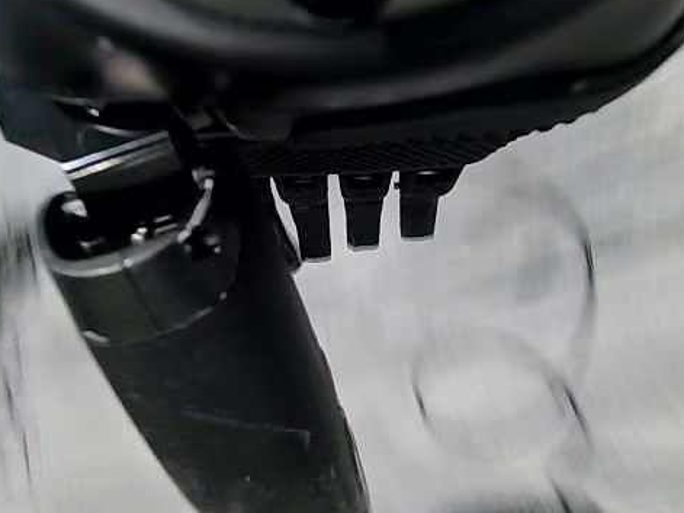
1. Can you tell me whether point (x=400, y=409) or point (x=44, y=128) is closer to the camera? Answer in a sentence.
The nearer to the camera, of point (x=400, y=409) and point (x=44, y=128), is point (x=44, y=128).
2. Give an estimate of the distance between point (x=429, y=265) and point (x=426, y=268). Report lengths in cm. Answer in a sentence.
distance from point (x=429, y=265) to point (x=426, y=268) is roughly 0.5 centimeters
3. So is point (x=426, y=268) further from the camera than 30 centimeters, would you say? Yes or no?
Yes
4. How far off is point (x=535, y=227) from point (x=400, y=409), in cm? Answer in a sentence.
A string stretched from point (x=400, y=409) to point (x=535, y=227) would measure 28.8 centimeters.
